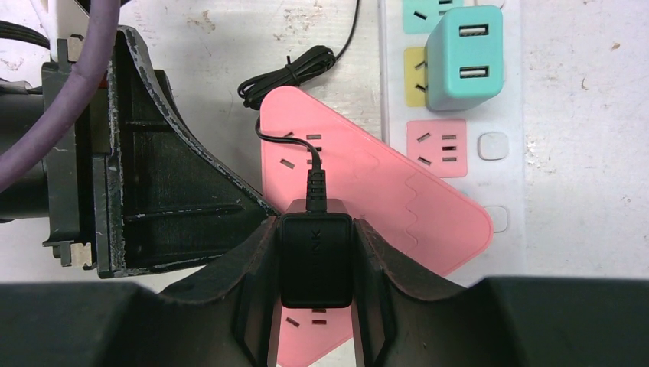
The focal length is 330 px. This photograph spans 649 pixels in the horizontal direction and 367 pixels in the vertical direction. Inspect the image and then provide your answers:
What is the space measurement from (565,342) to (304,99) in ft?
0.52

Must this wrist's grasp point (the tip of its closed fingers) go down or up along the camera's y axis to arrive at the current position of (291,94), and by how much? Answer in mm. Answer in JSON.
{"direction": "up", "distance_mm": 65}

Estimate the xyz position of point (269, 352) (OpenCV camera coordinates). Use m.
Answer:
(-0.017, 0.055, 0.107)

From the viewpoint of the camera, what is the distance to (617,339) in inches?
1.19

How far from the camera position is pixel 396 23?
0.19 metres

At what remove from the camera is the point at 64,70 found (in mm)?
124

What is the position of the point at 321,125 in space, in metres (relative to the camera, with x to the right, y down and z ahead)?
(0.000, -0.030, 0.172)

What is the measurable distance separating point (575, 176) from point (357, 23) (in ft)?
0.57

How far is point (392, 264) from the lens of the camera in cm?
8.9

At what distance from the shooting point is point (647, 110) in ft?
0.68

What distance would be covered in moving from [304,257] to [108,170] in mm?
83

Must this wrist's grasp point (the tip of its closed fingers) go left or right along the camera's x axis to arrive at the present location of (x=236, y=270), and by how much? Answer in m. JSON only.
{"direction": "left", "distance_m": 0.019}

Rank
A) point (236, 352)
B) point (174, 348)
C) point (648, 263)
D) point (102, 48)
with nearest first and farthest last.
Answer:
1. point (174, 348)
2. point (236, 352)
3. point (102, 48)
4. point (648, 263)

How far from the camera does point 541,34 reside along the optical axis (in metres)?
0.21

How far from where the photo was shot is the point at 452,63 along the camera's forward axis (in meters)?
0.14

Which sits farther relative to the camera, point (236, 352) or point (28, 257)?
point (28, 257)

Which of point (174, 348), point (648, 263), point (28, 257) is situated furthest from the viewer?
point (28, 257)

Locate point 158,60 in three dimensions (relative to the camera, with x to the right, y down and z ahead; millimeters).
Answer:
(-119, -89, 240)

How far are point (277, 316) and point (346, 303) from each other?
1.08 inches

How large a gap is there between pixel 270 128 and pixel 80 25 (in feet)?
0.29

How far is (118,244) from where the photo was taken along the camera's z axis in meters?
0.13

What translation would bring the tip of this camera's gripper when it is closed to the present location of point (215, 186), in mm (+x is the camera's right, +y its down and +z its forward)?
(-45, -17, 1)

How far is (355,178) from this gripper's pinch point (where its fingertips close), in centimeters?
3.4

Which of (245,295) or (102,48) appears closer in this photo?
(245,295)

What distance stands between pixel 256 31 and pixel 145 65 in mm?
118

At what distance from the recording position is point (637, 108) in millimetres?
206
